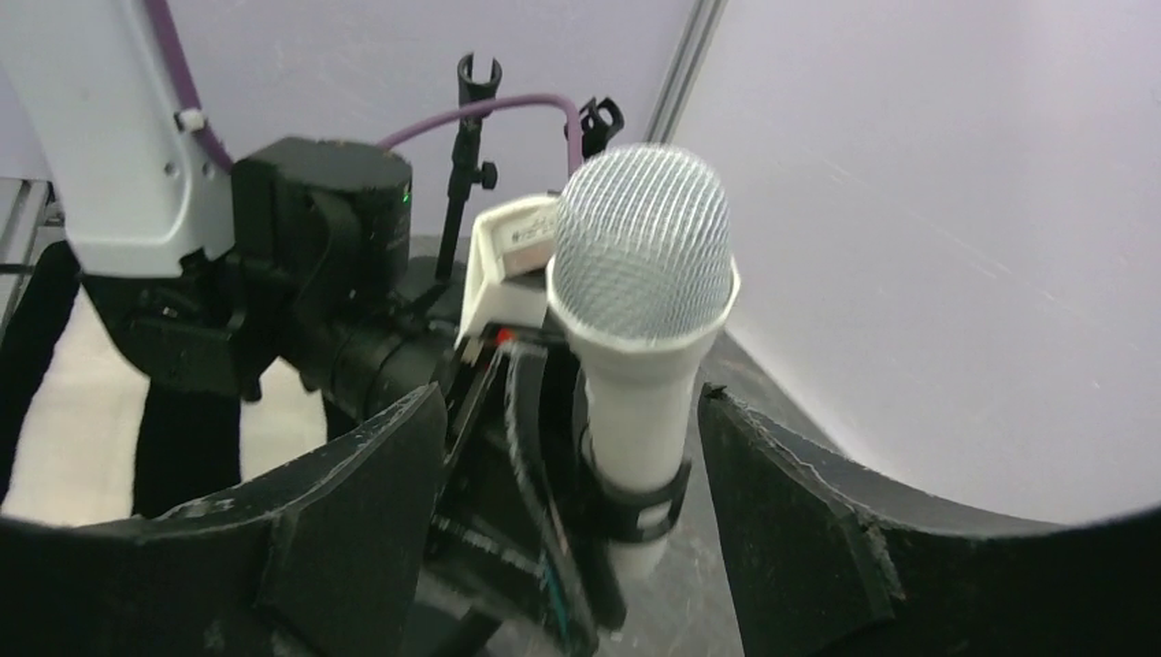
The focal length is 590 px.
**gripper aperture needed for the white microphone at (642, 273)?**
About 0.043 m.

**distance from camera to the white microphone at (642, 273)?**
About 0.138 m.

